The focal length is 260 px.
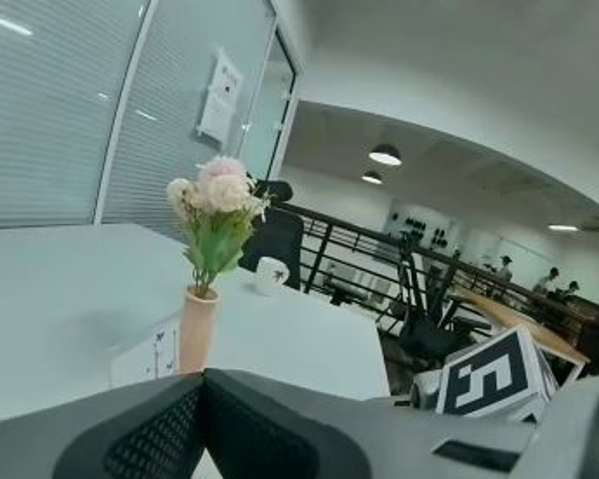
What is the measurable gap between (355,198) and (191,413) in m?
4.431

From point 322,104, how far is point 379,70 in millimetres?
737

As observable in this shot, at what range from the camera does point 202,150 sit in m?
1.377

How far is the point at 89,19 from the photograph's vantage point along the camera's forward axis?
489 millimetres

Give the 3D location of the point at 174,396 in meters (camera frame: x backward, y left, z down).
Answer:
(-0.073, 0.039, 0.054)

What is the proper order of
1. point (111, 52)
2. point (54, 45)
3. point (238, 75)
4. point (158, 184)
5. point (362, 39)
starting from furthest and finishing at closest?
1. point (362, 39)
2. point (238, 75)
3. point (158, 184)
4. point (111, 52)
5. point (54, 45)

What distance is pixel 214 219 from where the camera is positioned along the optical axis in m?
0.320

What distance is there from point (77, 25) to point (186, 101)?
2.148 ft

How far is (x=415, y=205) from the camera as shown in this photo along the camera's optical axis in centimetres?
422.6

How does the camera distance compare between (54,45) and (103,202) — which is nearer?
(54,45)

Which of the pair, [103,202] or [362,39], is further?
[362,39]

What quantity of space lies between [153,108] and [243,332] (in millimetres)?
982

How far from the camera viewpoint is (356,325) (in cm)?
76.6

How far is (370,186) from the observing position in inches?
169.61

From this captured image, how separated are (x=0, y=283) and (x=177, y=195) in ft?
1.259

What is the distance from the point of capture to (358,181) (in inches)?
170.04

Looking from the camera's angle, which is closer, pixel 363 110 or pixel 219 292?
pixel 219 292

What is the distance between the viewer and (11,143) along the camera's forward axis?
0.398 m

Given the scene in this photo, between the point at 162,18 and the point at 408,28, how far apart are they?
2.937 meters

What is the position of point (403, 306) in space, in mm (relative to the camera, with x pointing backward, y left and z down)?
(-2606, -1031, 636)

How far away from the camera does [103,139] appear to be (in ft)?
2.336

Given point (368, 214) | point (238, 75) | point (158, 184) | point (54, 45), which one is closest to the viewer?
point (54, 45)

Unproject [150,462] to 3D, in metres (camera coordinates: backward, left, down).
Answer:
(-0.054, 0.038, 0.067)
